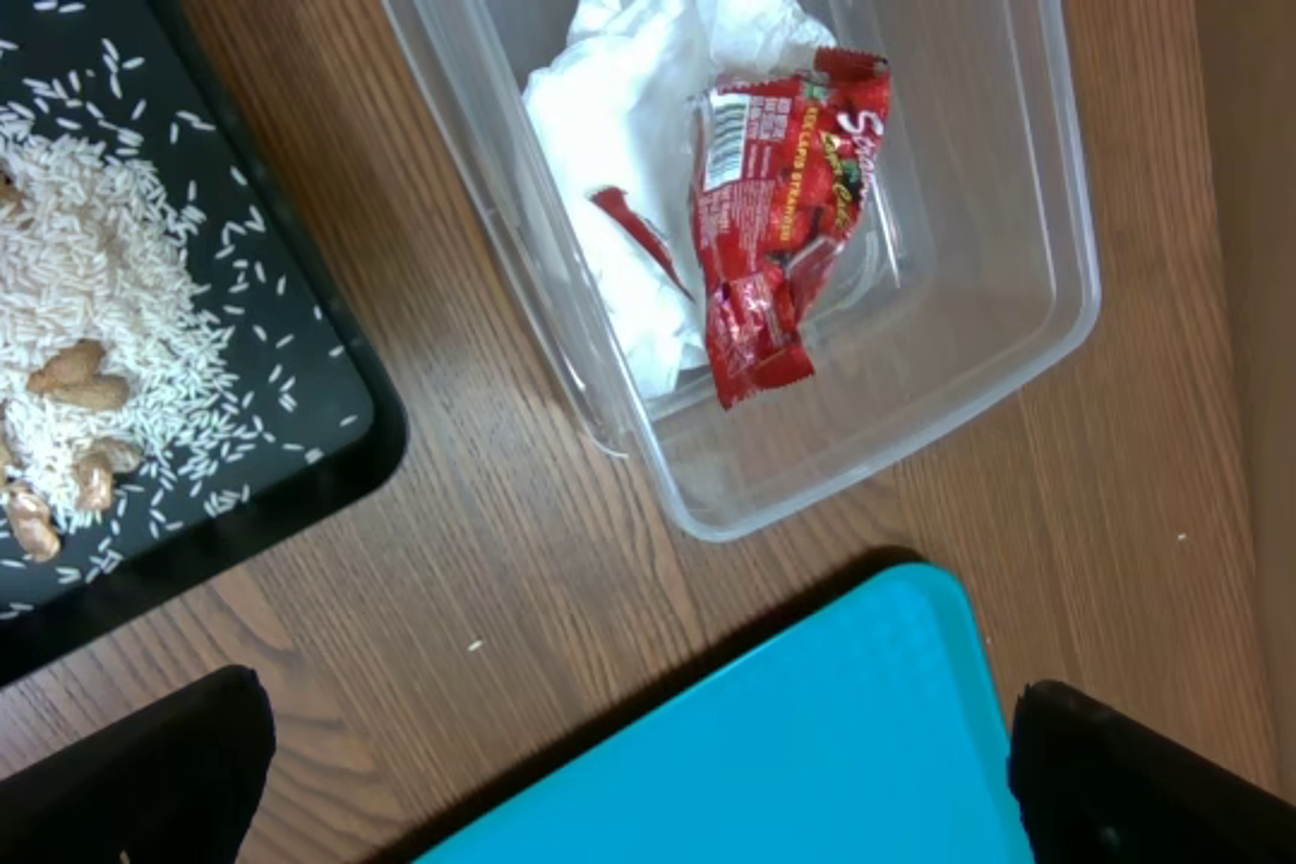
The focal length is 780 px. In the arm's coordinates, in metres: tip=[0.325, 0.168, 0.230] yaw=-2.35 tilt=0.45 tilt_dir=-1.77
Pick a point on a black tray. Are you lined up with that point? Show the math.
Black tray: pixel (20, 615)
Where the gripper would land: (420, 399)
Error right in the image ≈ -0.143 m
Error up in the image ≈ -0.071 m
Image right, in the arm's axes = (cos(yaw), sin(yaw)) = (cos(-2.35), sin(-2.35)) = (-0.703, -0.711)
Image up, in the arm's axes = (-sin(yaw), cos(yaw)) = (0.711, -0.703)
Move = error right × image right + error up × image up = -0.143 × (-0.703, -0.711) + (-0.071) × (0.711, -0.703) = (0.050, 0.152) m
New position = tip + move = (0.325, 0.168) + (0.050, 0.152) = (0.375, 0.320) m
Distance to move = √(0.050² + 0.152²) = 0.160 m
Lined up (within 0.02 m)? 0.160 ≥ 0.02, so no
